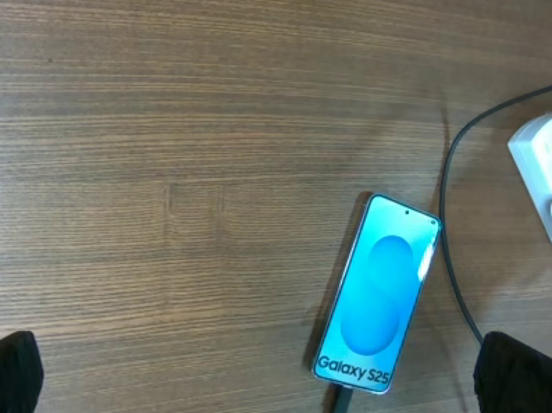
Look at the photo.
The left/right gap between the gripper fingers and the phone at pixel (394,245) measures 4.0 in to the right.
Looking down the gripper's axis, the fingertips are behind the phone at pixel (394,245) by 9.0 in.
